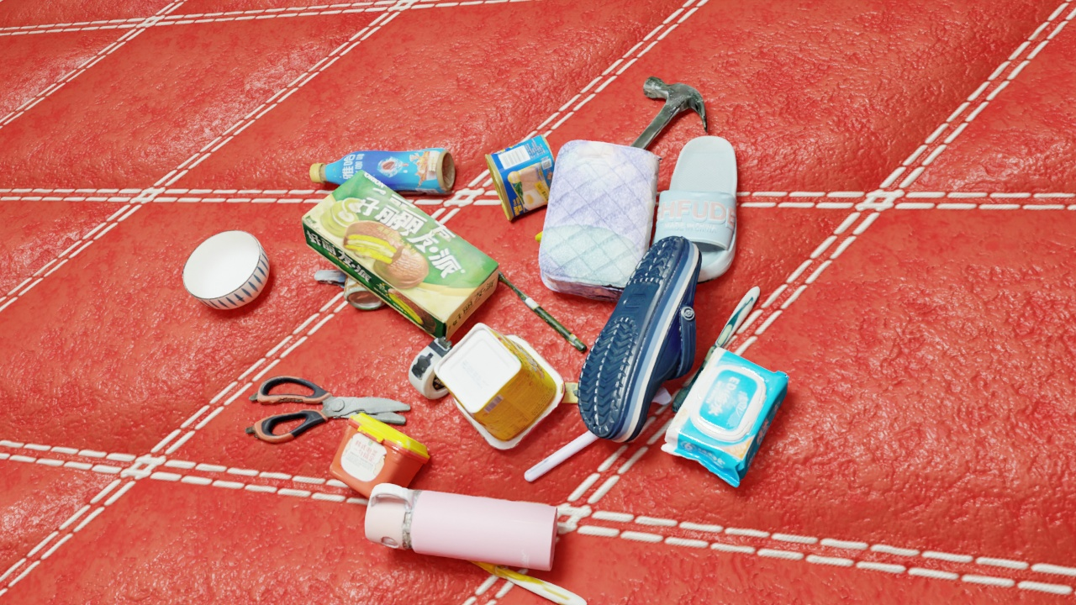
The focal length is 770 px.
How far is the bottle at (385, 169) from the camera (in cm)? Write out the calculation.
Edge pixels: (310, 170), (455, 170)
True size ≈ 21.5 cm
Size in the image = 455 − 310 = 145 px
Distance from the camera = focal length × true size / size in the image = 770 × 21.5 / 145 = 114.2 cm
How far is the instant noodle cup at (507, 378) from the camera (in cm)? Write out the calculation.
Edge pixels: (459, 340), (538, 422)
True size ≈ 12.7 cm
Size in the image = √((538 − 459)² + (422 − 340)²) = 114 px
Distance from the camera = focal length × true size / size in the image = 770 × 12.7 / 114 = 85.8 cm
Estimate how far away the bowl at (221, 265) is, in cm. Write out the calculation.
Edge pixels: (183, 269), (270, 269)
True size ≈ 12.3 cm
Size in the image = 270 − 183 = 87 px
Distance from the camera = focal length × true size / size in the image = 770 × 12.3 / 87 = 108.9 cm
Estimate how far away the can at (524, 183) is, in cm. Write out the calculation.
Edge pixels: (513, 145), (537, 208)
True size ≈ 9.2 cm
Size in the image = √((537 − 513)² + (208 − 145)²) = 67 px
Distance from the camera = focal length × true size / size in the image = 770 × 9.2 / 67 = 105.7 cm
